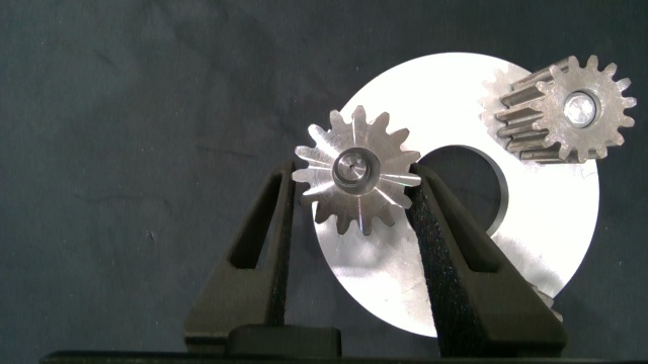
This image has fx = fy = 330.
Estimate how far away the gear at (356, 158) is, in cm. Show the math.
Real size ≈ 3.7 cm
Edges: (356, 107), (356, 220)
Apparent size = 220 - 107 = 113 px
Depth = focal length * real size / apparent size = 330 * 3.7 / 113 = 10.8 cm
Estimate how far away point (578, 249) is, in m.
0.159
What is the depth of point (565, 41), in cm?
16.3
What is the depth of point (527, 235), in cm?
15.8
